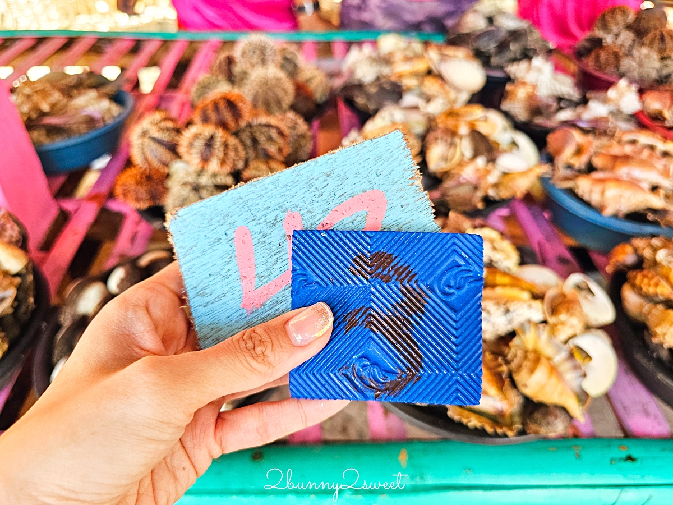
The overall length of the seashell at [545, 370] works out to one hundred thirty-four millimetres.
Measured from the camera, the farther of the seashell at [545, 370] and the blue plastic bowl at [85, 142] is the blue plastic bowl.
